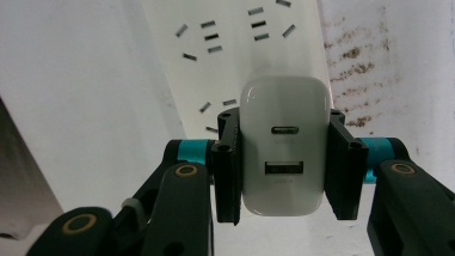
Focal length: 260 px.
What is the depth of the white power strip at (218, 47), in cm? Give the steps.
Actual size ≈ 8.4 cm
Edge pixels: (164, 66), (318, 14)
Apparent size = √((318 − 164)² + (66 − 14)²) = 163 px
Depth = focal length × actual size / apparent size = 260 × 8.4 / 163 = 13.4 cm
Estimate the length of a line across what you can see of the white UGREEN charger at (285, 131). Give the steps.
Actual size ≈ 5.6 cm
Edge pixels: (285, 75), (285, 215)
Apparent size = 215 − 75 = 140 px
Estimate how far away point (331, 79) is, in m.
0.16
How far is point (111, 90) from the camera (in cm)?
17.5
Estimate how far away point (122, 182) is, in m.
0.20
